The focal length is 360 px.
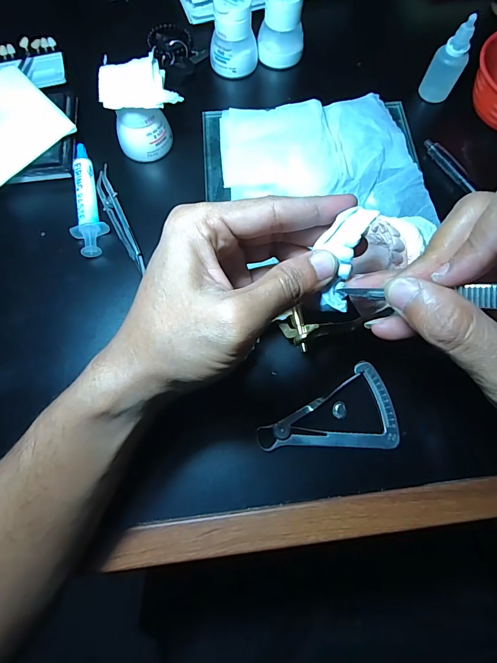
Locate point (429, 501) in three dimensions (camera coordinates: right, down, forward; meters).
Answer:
(0.123, 0.113, 0.263)

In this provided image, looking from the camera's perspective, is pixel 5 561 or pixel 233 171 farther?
pixel 233 171

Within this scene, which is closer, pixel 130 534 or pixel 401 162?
pixel 130 534

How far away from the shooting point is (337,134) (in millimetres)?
319

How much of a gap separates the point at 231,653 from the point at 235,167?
1.730ft

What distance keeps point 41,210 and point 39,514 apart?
259 millimetres

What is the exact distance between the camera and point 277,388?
0.285m

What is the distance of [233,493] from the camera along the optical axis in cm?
27.4

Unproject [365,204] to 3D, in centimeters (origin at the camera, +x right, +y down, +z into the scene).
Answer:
(10.3, -11.3, 31.3)

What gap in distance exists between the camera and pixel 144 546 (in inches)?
10.01

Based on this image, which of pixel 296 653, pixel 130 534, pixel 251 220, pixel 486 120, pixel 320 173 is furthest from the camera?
pixel 296 653

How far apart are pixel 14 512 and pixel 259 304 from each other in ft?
0.500

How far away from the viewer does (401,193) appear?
303 millimetres

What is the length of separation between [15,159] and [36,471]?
273 mm

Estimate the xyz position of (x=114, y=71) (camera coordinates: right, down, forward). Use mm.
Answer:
(-111, -217, 280)

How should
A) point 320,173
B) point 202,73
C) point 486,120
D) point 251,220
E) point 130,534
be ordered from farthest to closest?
point 202,73
point 486,120
point 320,173
point 130,534
point 251,220

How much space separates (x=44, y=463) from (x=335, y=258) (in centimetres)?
17.2

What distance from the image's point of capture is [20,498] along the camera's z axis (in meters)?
0.181

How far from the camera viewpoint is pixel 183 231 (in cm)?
17.1

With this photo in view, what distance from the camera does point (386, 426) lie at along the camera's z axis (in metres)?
0.276

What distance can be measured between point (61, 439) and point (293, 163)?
270 millimetres

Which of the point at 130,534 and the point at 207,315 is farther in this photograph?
the point at 130,534

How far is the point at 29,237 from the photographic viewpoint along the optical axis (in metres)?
0.312
